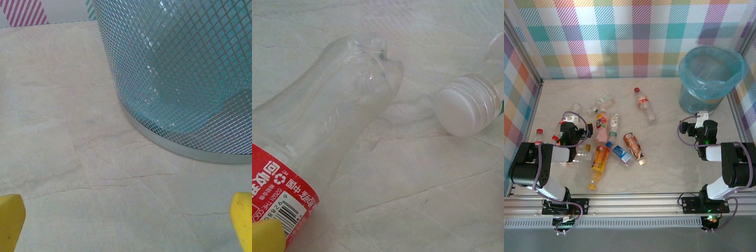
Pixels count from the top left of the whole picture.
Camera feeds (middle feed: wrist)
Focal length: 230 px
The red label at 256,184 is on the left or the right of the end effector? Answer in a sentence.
Relative to my fingers, the red label at 256,184 is on my left.
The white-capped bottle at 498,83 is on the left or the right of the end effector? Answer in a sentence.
Relative to my fingers, the white-capped bottle at 498,83 is on my right.
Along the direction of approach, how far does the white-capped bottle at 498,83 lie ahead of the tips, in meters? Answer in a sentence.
The forward distance from the fingertips along the gripper's axis to the white-capped bottle at 498,83 is 0.099 meters.
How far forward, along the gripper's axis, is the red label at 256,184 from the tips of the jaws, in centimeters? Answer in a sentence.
Only counting the approach direction, the red label at 256,184 is forward of the fingertip plane by 1.1 centimeters.
